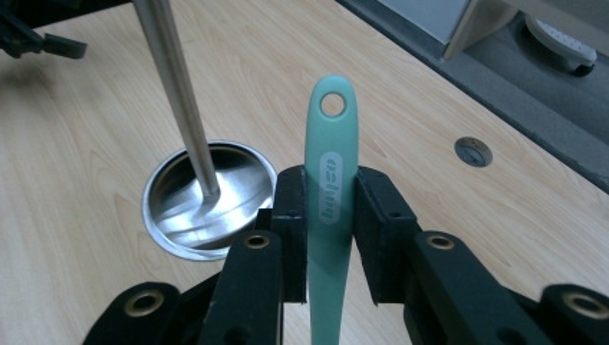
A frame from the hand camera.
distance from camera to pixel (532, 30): 1.476 m
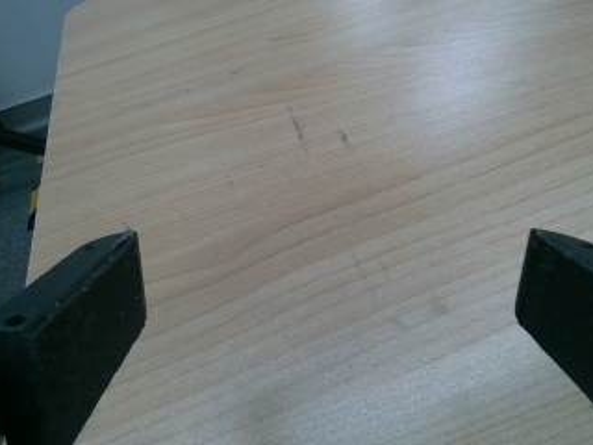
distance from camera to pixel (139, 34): 0.313 m
